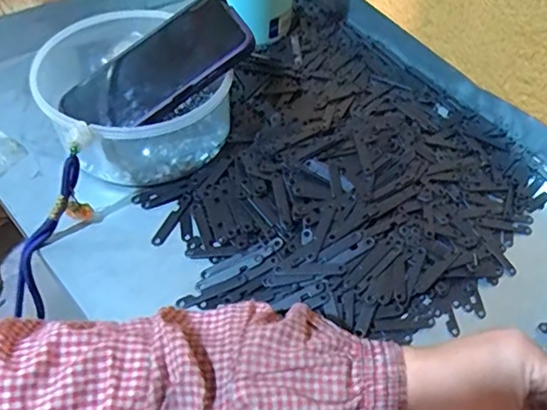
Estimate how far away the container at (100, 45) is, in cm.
45.6
